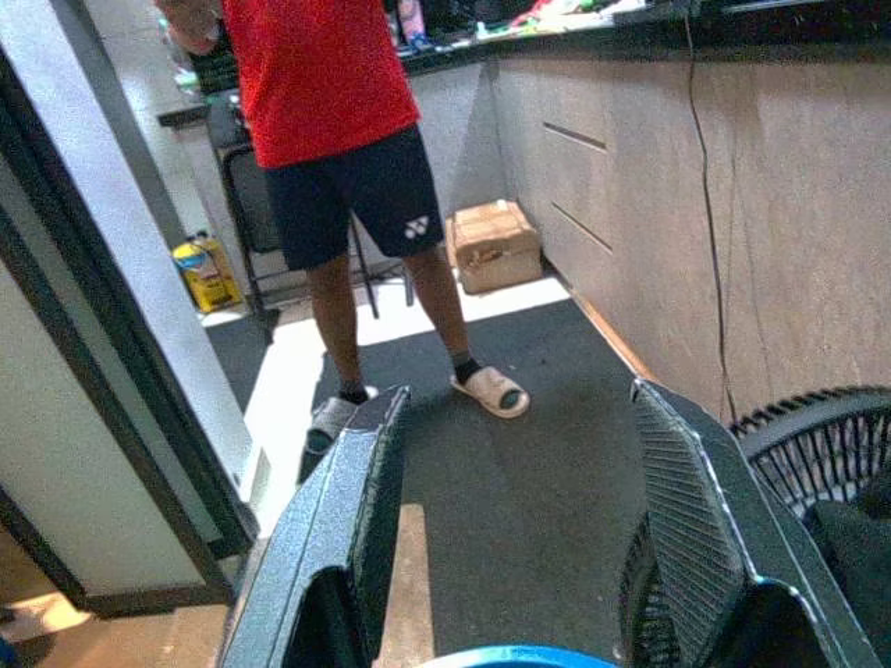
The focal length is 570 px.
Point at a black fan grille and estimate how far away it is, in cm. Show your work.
Pixel: (815, 446)
Opposite edges: (805, 394), (848, 501)
Span in pixels = sqrt((848 - 805)^2 + (501 - 394)^2) = 115 px
Physical span: about 7.3 cm
Depth = focal length * physical span / span in pixels = 570 * 7.3 / 115 = 36.2 cm
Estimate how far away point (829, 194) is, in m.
0.636
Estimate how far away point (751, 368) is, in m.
0.884
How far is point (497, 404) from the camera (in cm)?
135.2
